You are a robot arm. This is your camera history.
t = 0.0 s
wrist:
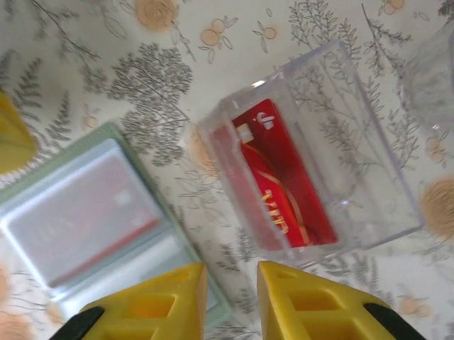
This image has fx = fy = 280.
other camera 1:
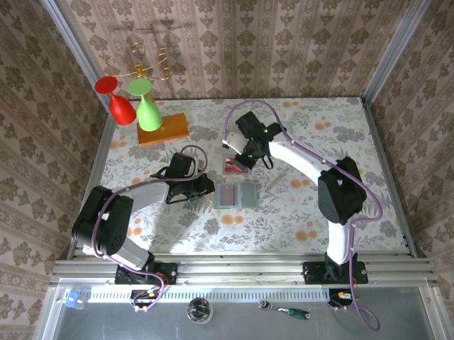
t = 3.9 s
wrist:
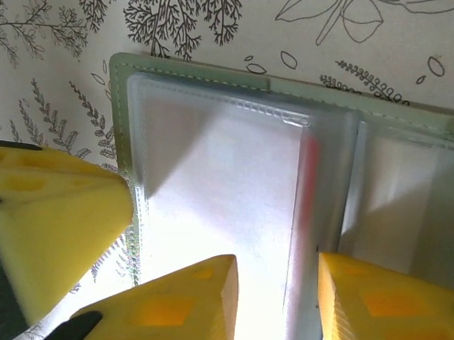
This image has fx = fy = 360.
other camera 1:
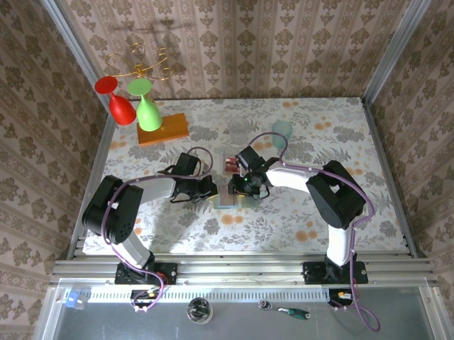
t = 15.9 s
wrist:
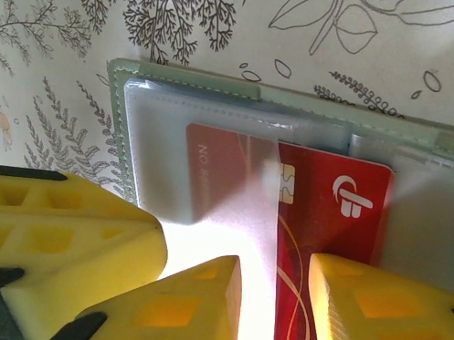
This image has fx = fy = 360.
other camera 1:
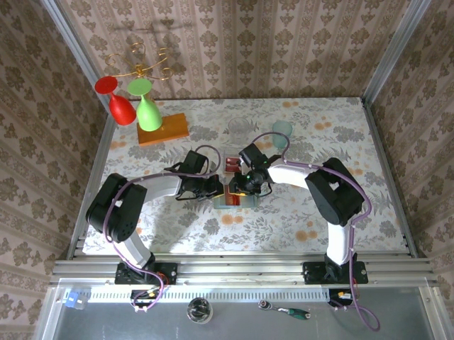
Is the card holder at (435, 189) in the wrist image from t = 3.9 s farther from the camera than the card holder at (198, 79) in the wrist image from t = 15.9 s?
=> No
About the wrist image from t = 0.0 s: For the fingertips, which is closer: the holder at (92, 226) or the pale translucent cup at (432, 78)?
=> The holder
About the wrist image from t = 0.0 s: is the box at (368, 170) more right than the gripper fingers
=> Yes
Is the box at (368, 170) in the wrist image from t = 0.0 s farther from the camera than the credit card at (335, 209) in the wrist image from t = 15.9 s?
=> Yes
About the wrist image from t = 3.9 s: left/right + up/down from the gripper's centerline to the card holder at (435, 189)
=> Right by 3.4 cm and up by 2.8 cm
